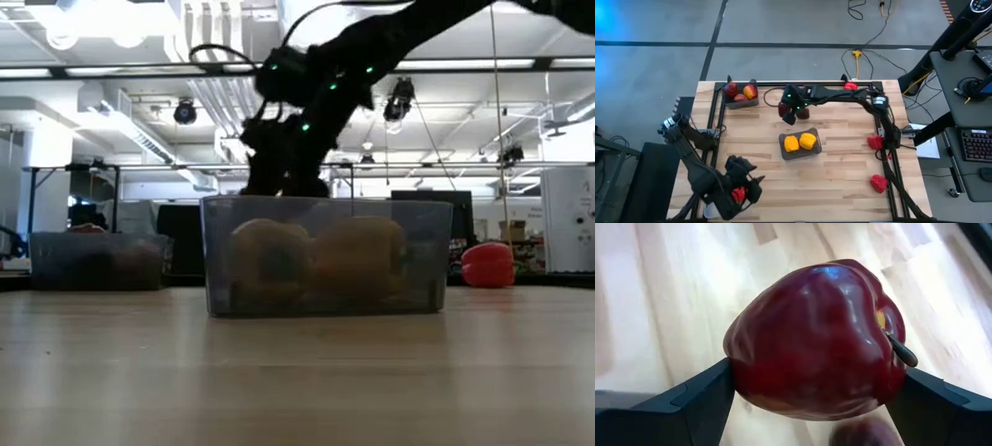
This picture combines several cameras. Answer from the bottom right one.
- What's the horizontal offset of the dark-red apple located at x=811, y=341 from the tool tip in this view? Reply in plain English.
- About 0.4cm to the left.
- How far is the dark-red apple located at x=811, y=341 from me, looking through this camera? Reply in plain English.
- Maybe 7.1cm.
